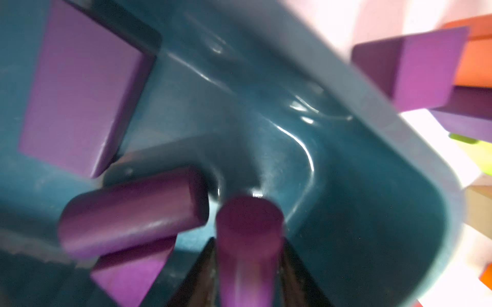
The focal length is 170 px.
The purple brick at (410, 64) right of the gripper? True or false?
True.
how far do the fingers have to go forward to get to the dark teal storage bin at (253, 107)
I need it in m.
Something like 0.030 m.
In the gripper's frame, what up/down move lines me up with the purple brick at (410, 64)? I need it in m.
It's 0.086 m up in the gripper's frame.
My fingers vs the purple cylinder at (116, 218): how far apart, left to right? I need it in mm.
About 57 mm left.
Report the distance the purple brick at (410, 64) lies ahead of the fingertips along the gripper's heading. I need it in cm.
1.3 cm.
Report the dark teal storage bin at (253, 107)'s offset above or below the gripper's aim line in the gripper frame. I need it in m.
The gripper should go 0.066 m up.
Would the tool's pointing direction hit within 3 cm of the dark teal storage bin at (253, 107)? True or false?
False.
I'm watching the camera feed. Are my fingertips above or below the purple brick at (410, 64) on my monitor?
The fingertips appear below the purple brick at (410, 64) in the image.
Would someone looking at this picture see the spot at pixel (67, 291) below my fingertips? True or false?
True.
